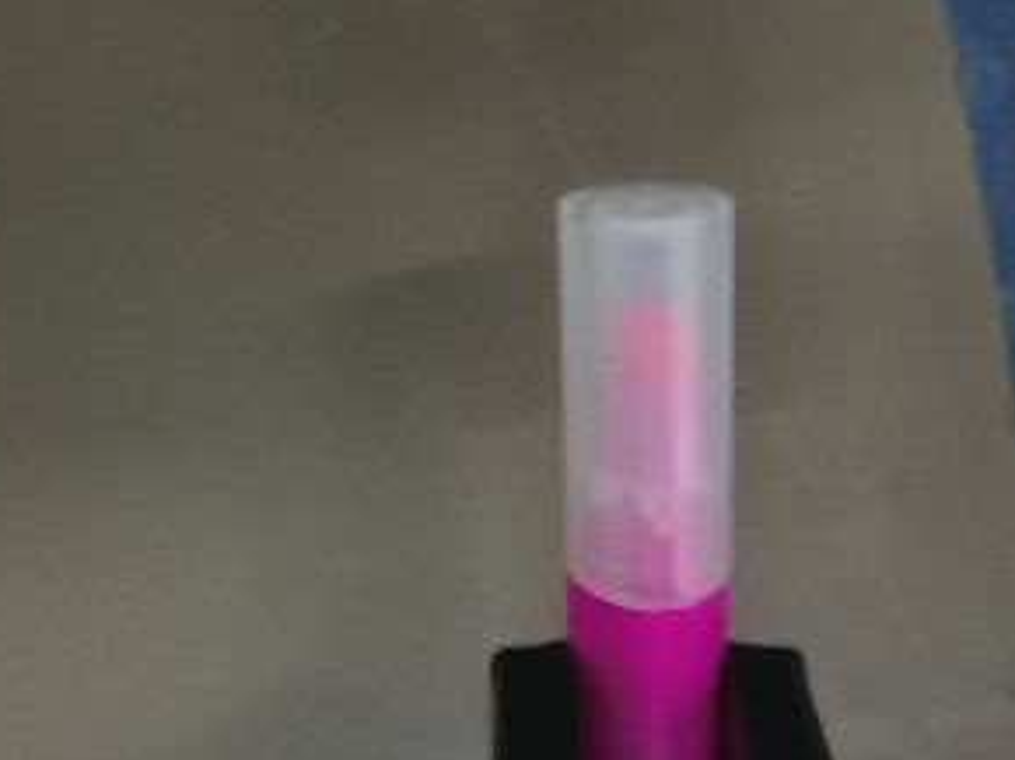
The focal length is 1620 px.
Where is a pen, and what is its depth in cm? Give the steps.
Position in the image: (645, 278)
Opposite edges: (568, 591), (726, 591)
Size in the image = 726 - 568 = 158 px
Real size ≈ 1.4 cm
Depth = focal length * real size / size in the image = 1620 * 1.4 / 158 = 14.4 cm
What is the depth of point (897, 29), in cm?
16.7
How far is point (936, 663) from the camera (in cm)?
18.1
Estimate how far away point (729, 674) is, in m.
0.145
